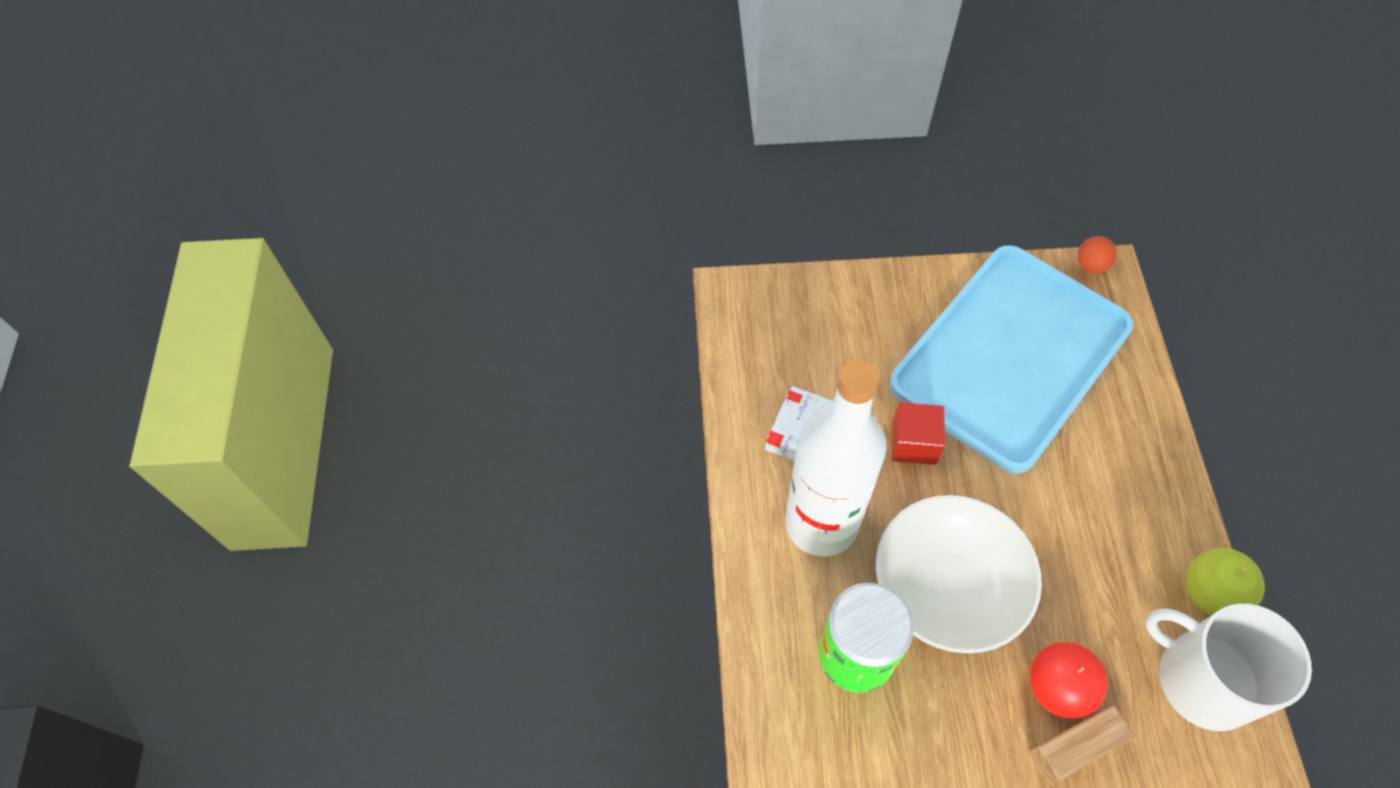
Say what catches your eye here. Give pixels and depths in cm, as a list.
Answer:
- block [918, 433]: 104.7 cm

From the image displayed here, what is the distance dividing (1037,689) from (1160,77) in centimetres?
220.0

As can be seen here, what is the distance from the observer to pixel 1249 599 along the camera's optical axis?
953 millimetres

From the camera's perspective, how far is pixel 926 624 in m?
0.990

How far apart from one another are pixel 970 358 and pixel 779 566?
329 mm

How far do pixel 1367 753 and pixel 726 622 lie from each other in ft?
4.896

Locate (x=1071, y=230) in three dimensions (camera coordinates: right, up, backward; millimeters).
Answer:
(874, 385, -2395)

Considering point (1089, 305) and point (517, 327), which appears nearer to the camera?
point (1089, 305)

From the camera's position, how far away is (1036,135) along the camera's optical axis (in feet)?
8.327

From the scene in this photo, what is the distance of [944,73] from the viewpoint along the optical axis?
2.643 metres

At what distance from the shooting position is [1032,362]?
3.734 ft

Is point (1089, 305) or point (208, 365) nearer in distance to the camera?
point (1089, 305)

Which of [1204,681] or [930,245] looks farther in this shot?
[930,245]

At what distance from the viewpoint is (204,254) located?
187.8 cm

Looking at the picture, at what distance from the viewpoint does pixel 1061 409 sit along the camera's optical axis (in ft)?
3.639

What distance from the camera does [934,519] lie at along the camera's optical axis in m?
1.032

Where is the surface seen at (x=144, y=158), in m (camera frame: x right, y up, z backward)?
(-1.379, 0.585, -2.529)

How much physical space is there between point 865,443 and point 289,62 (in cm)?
238.6
